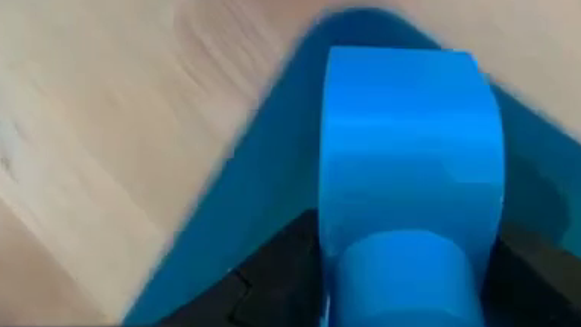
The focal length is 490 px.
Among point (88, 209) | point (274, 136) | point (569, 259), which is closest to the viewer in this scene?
point (569, 259)

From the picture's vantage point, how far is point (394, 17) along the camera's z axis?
0.18 metres

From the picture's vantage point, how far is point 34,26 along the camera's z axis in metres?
0.21

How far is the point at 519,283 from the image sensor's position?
74mm

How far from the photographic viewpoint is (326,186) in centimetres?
8.3

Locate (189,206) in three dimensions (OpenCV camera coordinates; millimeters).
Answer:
(-41, 18, 212)

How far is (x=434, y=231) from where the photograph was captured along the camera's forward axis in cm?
8.1

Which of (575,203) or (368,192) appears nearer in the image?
(368,192)

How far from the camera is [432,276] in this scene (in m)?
0.07

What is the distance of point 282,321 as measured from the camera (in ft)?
0.21

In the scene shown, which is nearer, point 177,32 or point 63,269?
point 177,32

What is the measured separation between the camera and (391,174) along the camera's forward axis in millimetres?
80

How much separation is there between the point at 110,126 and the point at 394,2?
128 millimetres

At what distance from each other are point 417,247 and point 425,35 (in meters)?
0.12

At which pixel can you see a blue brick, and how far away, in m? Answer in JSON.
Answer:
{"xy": [408, 239], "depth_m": 0.080}

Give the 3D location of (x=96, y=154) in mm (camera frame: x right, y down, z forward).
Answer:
(-81, -4, 217)

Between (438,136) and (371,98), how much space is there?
0.045ft
